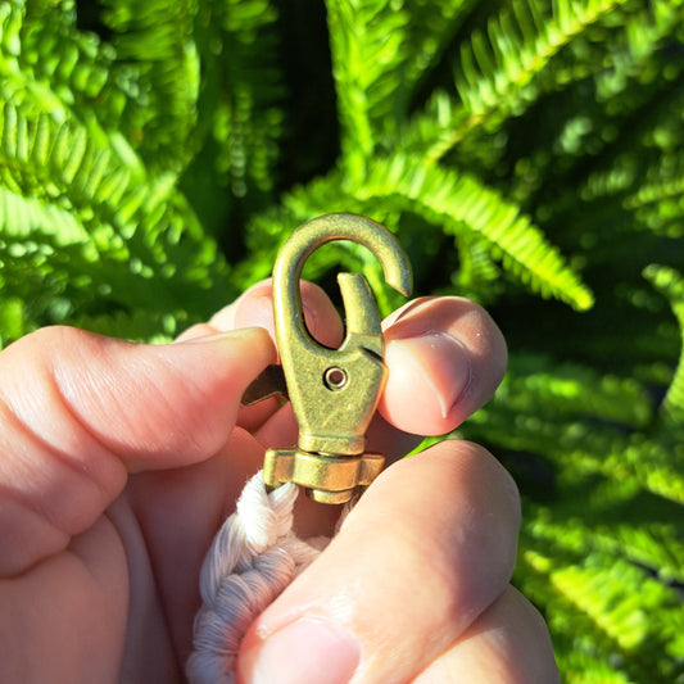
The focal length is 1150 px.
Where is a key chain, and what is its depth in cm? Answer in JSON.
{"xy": [317, 452], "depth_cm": 15.1}
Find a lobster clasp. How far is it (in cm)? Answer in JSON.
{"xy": [326, 371], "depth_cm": 15.1}
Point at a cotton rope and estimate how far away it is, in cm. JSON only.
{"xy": [245, 576], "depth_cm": 15.3}
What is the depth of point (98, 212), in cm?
18.0
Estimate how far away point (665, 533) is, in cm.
22.3
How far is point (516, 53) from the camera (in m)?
0.194
